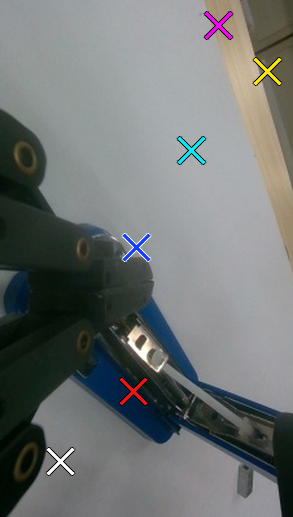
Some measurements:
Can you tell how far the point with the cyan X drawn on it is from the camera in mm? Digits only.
188

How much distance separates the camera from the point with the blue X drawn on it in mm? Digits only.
161

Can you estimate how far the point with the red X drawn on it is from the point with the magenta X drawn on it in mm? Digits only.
290

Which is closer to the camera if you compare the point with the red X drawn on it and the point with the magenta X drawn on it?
point with the red X drawn on it

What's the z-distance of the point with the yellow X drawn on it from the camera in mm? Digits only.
1148

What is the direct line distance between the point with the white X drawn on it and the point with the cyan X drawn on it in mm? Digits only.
192

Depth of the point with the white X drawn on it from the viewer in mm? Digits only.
135

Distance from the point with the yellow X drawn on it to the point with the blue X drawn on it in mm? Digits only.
1351

